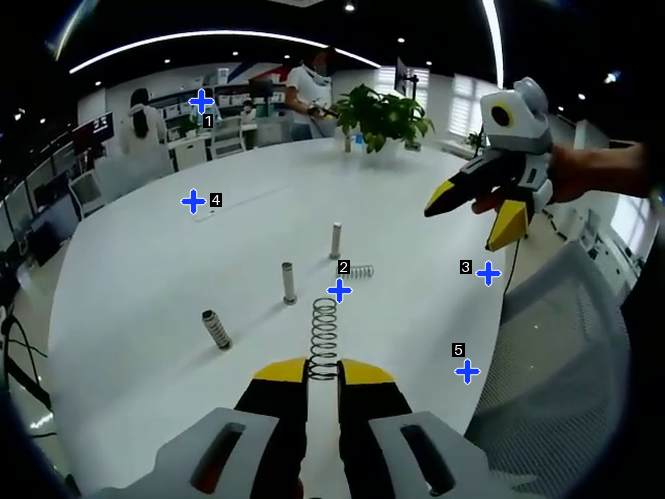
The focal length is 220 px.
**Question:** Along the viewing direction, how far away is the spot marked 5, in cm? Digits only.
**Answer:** 18.9

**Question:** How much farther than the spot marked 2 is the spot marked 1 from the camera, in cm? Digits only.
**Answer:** 329.8

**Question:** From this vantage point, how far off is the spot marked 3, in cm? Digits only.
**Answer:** 32.6

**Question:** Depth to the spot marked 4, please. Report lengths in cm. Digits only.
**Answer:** 50.4

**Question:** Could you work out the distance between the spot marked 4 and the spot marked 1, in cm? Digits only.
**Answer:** 543.3

